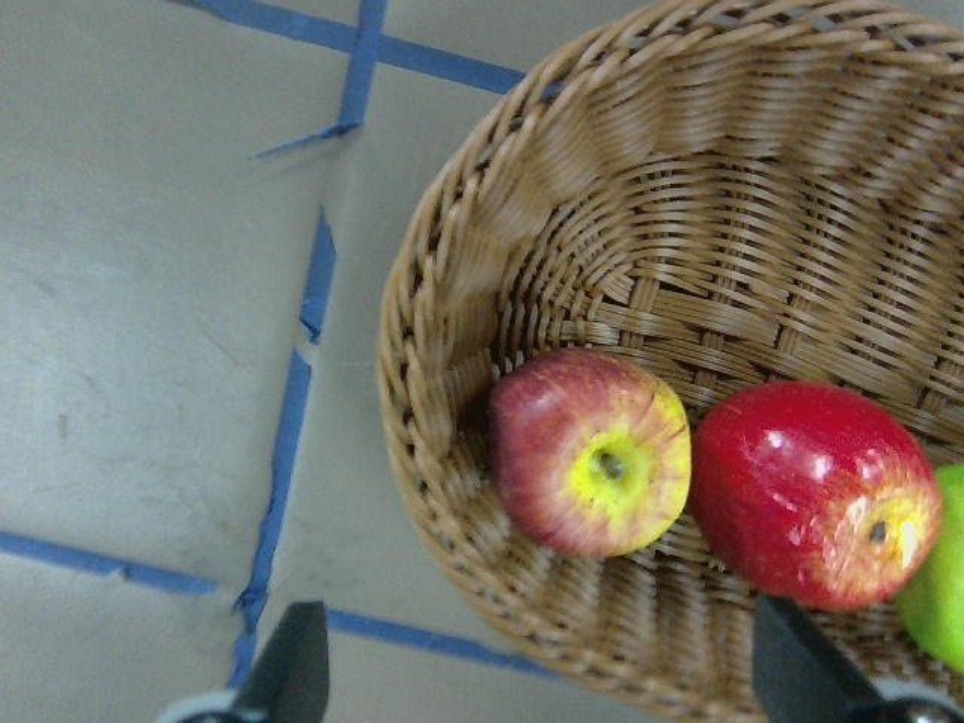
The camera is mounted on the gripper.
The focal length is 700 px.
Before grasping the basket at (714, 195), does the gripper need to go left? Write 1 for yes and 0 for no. 0
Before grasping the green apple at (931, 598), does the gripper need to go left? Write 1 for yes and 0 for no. 0
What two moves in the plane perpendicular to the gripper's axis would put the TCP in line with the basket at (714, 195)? To line the gripper up with the basket at (714, 195) in its own frame, it should move 77 millimeters to the right and 113 millimeters up.
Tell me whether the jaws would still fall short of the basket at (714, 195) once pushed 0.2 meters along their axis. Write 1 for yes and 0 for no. 0
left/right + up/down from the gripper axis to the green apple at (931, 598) It's 146 millimeters to the right and 34 millimeters down in the gripper's frame.
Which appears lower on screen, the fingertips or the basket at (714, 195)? In the photo, the fingertips appear lower than the basket at (714, 195).
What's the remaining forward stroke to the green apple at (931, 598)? 83 millimeters along the approach axis.
